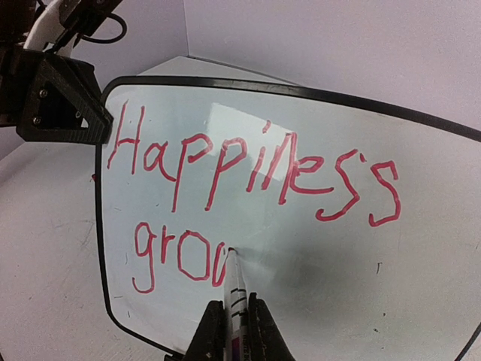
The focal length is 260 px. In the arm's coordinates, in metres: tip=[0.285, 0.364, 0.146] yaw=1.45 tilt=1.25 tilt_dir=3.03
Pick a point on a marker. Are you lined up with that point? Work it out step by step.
Marker: pixel (237, 351)
Where the gripper would land, going straight down: (241, 355)
Gap right in the image ≈ -0.001 m
Gap up in the image ≈ -0.020 m
Image right, in the arm's axes = (cos(yaw), sin(yaw)) = (cos(1.45), sin(1.45)) = (0.121, 0.993)
Image up, in the arm's axes = (-sin(yaw), cos(yaw)) = (-0.993, 0.121)
Move = gap right × image right + gap up × image up = -0.001 × (0.121, 0.993) + (-0.020) × (-0.993, 0.121) = (0.020, -0.003) m
New position = tip + move = (0.285, 0.364) + (0.020, -0.003) = (0.305, 0.361) m
Distance to move = √(0.020² + (-0.003)²) = 0.02022 m
Lined up (within 0.02 m)? 0.02022 ≥ 0.02, so no
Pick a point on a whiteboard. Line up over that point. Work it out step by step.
Whiteboard: pixel (344, 197)
Where the gripper would land, going straight down: (241, 355)
Gap right in the image ≈ 0.052 m
Gap up in the image ≈ 0.050 m
Image right, in the arm's axes = (cos(yaw), sin(yaw)) = (cos(1.45), sin(1.45)) = (0.121, 0.993)
Image up, in the arm's axes = (-sin(yaw), cos(yaw)) = (-0.993, 0.121)
Move = gap right × image right + gap up × image up = 0.052 × (0.121, 0.993) + 0.050 × (-0.993, 0.121) = (-0.043, 0.058) m
New position = tip + move = (0.285, 0.364) + (-0.043, 0.058) = (0.242, 0.422) m
Distance to move = √((-0.043)² + 0.058²) = 0.072 m
Lined up to begin with (within 0.02 m)? 0.072 ≥ 0.02, so no
